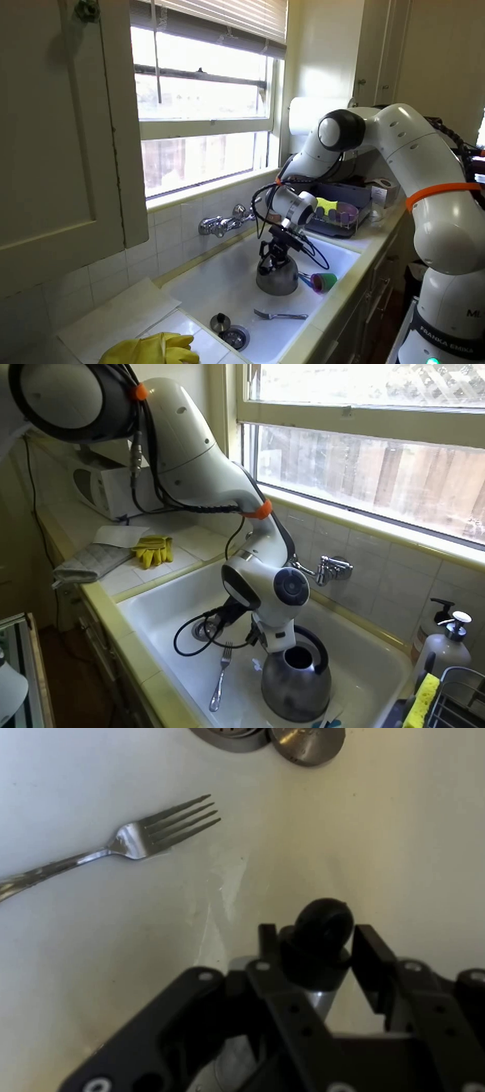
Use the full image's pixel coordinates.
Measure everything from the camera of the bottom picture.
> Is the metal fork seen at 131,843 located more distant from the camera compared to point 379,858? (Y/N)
N
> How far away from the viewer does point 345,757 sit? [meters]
0.37 m
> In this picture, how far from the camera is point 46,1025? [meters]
0.25 m
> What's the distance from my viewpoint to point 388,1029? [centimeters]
13 cm
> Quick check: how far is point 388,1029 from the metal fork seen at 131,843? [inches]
8 in
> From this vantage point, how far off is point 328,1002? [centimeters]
18 cm
